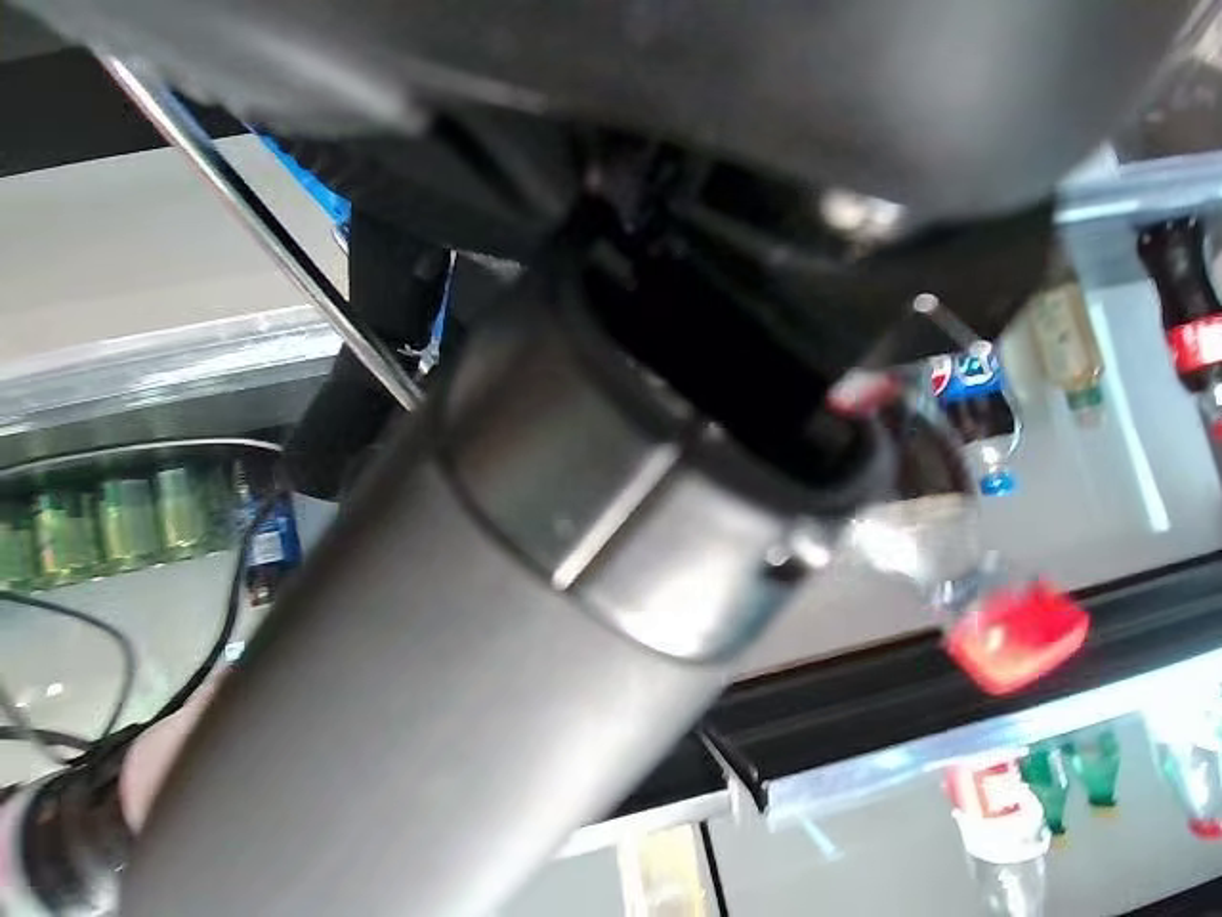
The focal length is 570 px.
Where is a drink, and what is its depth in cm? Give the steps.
Location: (125, 507)
Edge pixels: (102, 527), (155, 519)
Apparent size = √((155 - 102)² + (527 - 519)²) = 54 px
True size ≈ 5.7 cm
Distance = focal length · true size / apparent size = 570 · 5.7 / 54 = 60.2 cm
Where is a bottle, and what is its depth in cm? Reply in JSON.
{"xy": [1169, 243], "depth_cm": 55.1}
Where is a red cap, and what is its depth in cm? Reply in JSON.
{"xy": [1024, 629], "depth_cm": 17.2}
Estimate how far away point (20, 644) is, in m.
0.651
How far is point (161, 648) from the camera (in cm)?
65.9
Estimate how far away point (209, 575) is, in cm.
67.0
